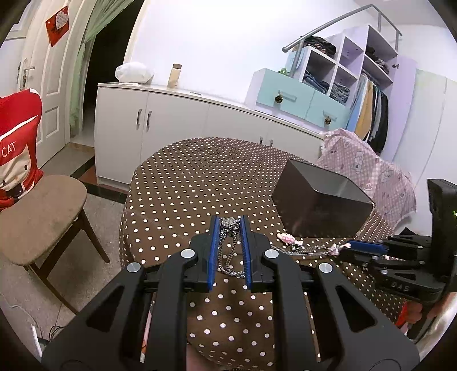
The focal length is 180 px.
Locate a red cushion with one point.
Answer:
(17, 149)

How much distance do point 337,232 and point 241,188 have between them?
160 millimetres

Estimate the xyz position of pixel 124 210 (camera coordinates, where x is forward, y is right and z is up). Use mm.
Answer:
(167, -116, -37)

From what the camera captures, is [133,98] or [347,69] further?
[347,69]

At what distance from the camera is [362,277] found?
0.148 meters

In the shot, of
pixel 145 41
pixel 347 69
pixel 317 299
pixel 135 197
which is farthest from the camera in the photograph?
pixel 145 41

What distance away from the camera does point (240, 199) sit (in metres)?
0.240

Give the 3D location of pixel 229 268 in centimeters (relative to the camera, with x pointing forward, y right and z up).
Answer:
(13.7, -0.1, -7.9)

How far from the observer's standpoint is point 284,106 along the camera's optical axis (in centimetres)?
103.8

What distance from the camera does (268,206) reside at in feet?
0.803

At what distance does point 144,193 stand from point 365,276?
0.301 metres

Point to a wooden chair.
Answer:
(40, 217)

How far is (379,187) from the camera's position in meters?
0.711

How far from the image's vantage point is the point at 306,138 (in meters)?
1.044

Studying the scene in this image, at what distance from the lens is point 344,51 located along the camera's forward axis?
0.973 meters

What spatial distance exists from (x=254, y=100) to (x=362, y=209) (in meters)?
1.015

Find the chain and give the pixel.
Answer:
(229, 251)

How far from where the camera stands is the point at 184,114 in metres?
0.934

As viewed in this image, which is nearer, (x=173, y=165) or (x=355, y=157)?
(x=173, y=165)

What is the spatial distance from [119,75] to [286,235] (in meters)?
1.404
